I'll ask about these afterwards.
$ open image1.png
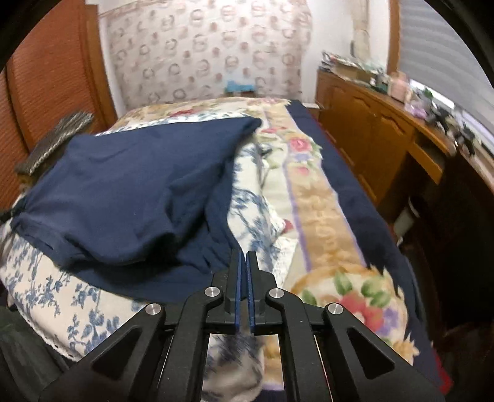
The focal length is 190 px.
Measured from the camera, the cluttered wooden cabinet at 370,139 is 1035 millimeters away.
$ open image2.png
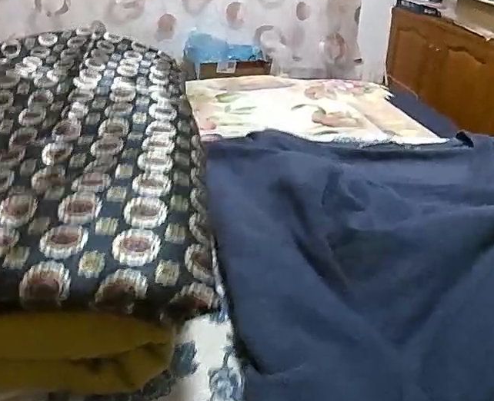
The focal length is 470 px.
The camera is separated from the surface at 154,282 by 132 millimeters.
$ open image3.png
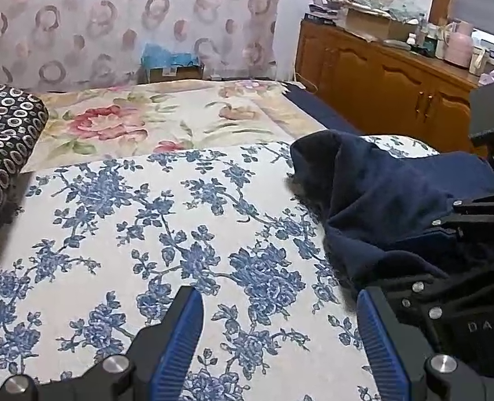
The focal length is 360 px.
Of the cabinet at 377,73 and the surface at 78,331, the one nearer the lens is the surface at 78,331.
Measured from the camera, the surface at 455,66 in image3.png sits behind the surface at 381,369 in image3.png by 1372 millimeters.
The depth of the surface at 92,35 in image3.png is 1680 millimeters.
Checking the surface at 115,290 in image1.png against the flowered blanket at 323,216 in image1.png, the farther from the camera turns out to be the flowered blanket at 323,216 in image1.png.
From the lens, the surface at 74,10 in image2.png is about 1763 millimeters away.
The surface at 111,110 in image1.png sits 1718 millimeters from the camera.
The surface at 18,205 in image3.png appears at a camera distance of 277 millimeters.
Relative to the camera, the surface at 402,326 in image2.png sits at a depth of 185 millimeters.
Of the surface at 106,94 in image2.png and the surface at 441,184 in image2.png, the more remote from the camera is the surface at 441,184 in image2.png.
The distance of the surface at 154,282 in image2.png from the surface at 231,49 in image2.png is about 1974 millimeters.
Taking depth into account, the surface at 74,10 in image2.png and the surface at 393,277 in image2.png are 1922 millimeters apart.
